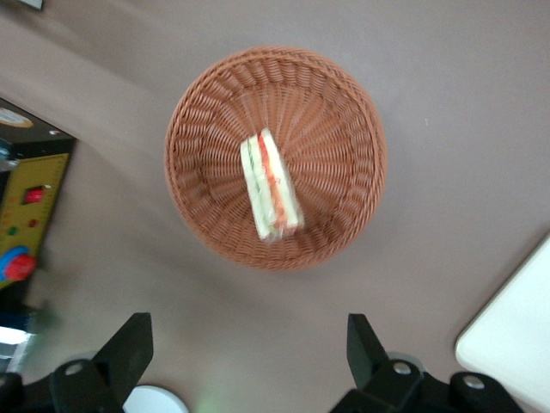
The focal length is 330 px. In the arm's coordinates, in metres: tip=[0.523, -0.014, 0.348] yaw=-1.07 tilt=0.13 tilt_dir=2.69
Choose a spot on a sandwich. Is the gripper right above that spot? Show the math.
Sandwich: at (271, 188)
Where the gripper would land: (286, 208)
Gap right in the image ≈ -0.020 m
Gap up in the image ≈ 0.019 m
Image right, in the arm's axes = (cos(yaw), sin(yaw)) = (cos(-1.07), sin(-1.07)) = (0.480, -0.877)
Image up, in the arm's axes = (-sin(yaw), cos(yaw)) = (0.877, 0.480)
Move = gap right × image right + gap up × image up = -0.020 × (0.480, -0.877) + 0.019 × (0.877, 0.480) = (0.007, 0.027) m
Goal = tip + move = (0.523, -0.014) + (0.007, 0.027) = (0.530, 0.013) m
Distance to move = √(0.007² + 0.027²) = 0.028 m
Lined up (within 0.02 m)? 0.028 ≥ 0.02, so no
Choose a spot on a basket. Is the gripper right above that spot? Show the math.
Basket: at (344, 128)
Where the gripper would land: (286, 208)
Gap right in the image ≈ 0.073 m
Gap up in the image ≈ 0.089 m
Image right, in the arm's axes = (cos(yaw), sin(yaw)) = (cos(-1.07), sin(-1.07)) = (0.480, -0.877)
Image up, in the arm's axes = (-sin(yaw), cos(yaw)) = (0.877, 0.480)
Move = gap right × image right + gap up × image up = 0.073 × (0.480, -0.877) + 0.089 × (0.877, 0.480) = (0.113, -0.021) m
Goal = tip + move = (0.523, -0.014) + (0.113, -0.021) = (0.636, -0.035) m
Distance to move = √(0.113² + (-0.021)²) = 0.115 m
Lined up (within 0.02 m)? 0.115 ≥ 0.02, so no
